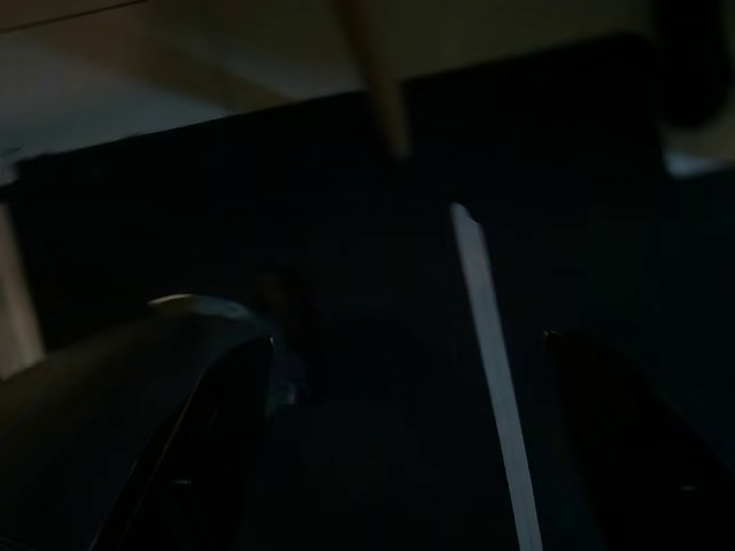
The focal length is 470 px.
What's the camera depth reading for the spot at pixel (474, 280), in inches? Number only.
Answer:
22.1
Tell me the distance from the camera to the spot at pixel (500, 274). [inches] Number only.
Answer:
22.1
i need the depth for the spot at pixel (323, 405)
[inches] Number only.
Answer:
22.1
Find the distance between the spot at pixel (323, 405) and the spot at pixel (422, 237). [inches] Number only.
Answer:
9.3
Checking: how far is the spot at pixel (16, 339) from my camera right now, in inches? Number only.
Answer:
22.3
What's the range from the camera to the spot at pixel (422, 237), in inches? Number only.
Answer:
22.0
